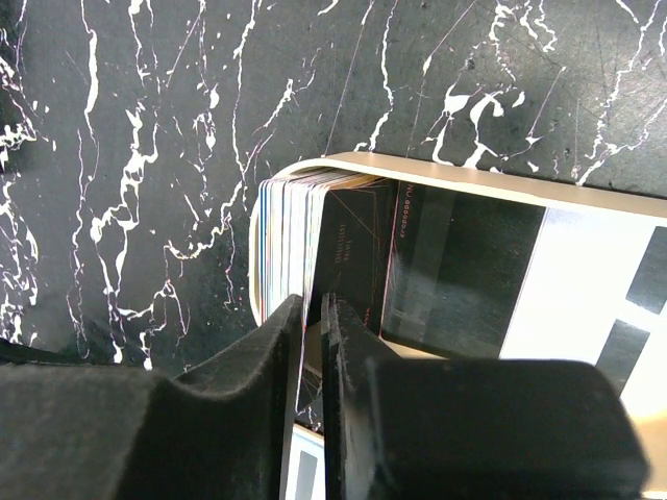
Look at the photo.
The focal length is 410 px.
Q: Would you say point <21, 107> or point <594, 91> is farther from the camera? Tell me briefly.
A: Point <21, 107>.
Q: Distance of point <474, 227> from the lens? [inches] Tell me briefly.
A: Around 7.0 in.
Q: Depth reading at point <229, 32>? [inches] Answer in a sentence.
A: It's 7.9 in away.
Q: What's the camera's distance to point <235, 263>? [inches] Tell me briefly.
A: Close to 9.7 in.
